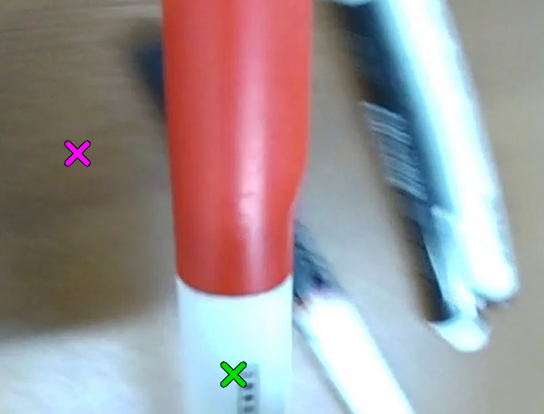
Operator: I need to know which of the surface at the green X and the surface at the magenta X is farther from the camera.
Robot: The surface at the magenta X.
